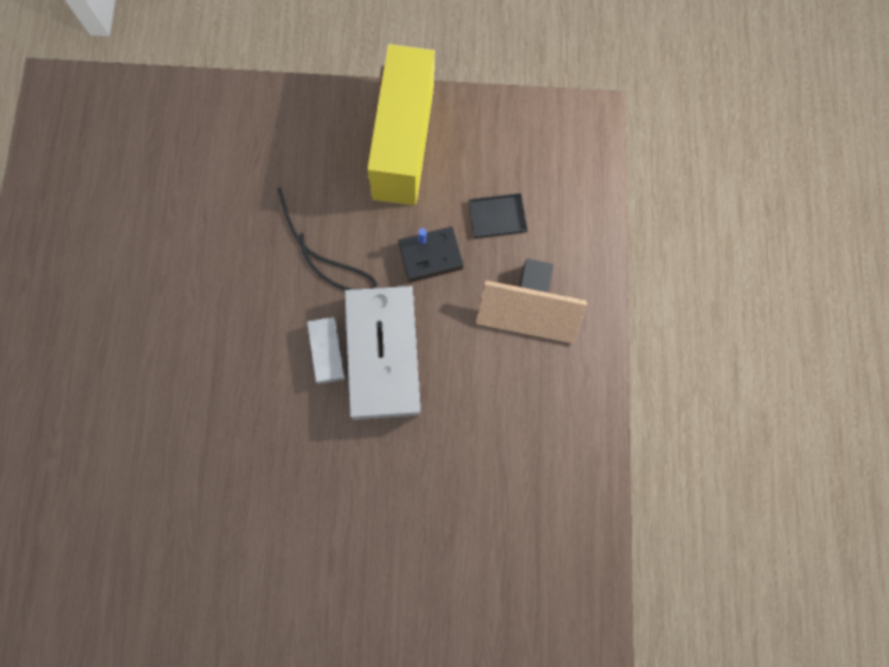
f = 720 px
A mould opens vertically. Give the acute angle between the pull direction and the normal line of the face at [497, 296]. Approx. 47 degrees
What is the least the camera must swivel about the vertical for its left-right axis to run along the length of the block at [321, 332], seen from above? Approx. 79 degrees
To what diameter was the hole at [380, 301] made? Approx. 22 mm
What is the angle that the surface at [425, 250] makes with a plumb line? Approx. 89 degrees
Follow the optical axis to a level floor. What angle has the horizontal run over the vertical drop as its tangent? Approx. 12 degrees
